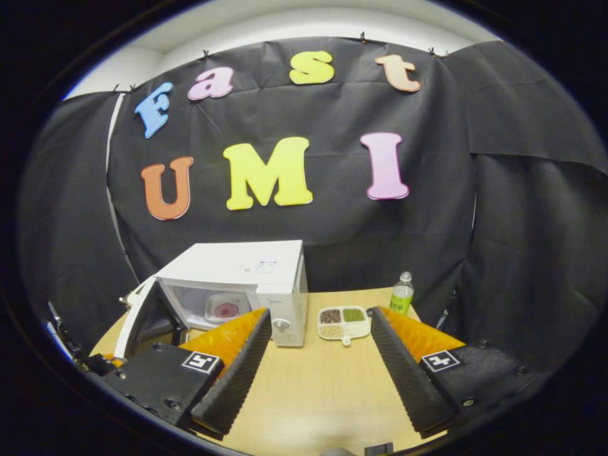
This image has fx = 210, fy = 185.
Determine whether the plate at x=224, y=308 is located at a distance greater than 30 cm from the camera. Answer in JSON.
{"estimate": true}

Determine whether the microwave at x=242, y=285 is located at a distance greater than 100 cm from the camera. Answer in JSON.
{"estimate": false}

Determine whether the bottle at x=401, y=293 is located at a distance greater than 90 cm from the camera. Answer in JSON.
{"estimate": false}

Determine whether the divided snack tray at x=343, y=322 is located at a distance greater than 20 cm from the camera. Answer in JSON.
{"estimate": true}

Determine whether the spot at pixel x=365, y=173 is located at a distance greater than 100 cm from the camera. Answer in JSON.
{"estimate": false}

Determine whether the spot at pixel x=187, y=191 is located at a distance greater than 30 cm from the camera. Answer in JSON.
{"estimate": true}

